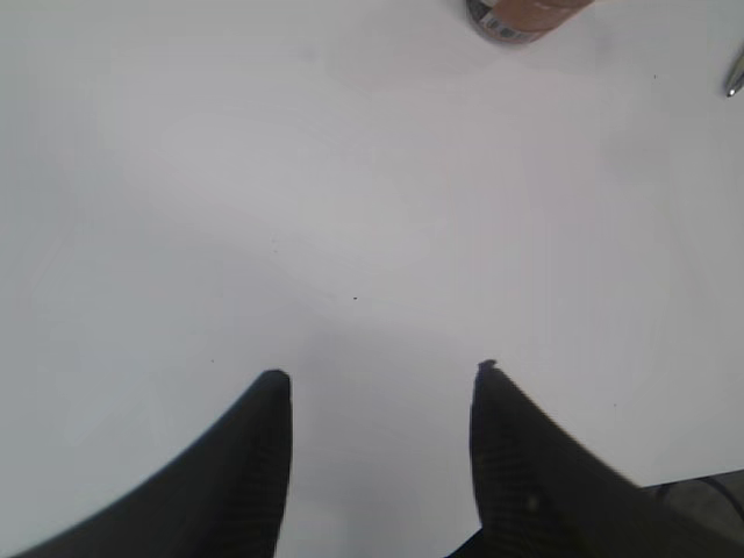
1. From the fingertips, how would one move along the gripper's axes to arrive at the bottle at (x=520, y=22), in metres? No need to be exact.
0.07 m to the right / 0.08 m up / 0.19 m forward
